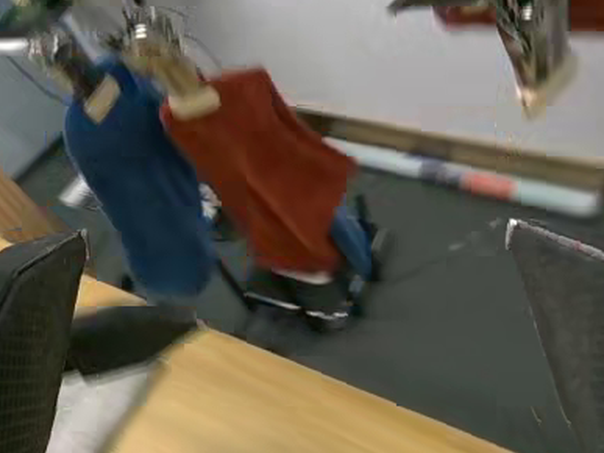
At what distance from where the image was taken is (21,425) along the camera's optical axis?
75 mm

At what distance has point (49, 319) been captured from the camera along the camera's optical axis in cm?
8.4

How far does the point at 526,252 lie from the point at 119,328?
13.7 centimetres

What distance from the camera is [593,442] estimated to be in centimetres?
8.8

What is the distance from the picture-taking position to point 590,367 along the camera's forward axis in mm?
87

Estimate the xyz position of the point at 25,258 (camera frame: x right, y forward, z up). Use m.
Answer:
(-0.038, 0.082, -0.005)

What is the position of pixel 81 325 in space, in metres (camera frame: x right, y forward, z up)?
(-0.072, 0.196, -0.032)

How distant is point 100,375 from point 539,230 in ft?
0.53

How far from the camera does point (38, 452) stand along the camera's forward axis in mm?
81

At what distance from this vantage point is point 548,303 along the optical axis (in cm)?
9.8

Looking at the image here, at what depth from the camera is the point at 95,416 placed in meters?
0.36

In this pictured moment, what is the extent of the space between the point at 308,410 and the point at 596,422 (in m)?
0.26

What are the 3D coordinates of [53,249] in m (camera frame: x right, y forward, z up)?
(-0.037, 0.089, -0.003)

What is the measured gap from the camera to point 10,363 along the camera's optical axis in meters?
0.07

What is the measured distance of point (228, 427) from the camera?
1.139ft
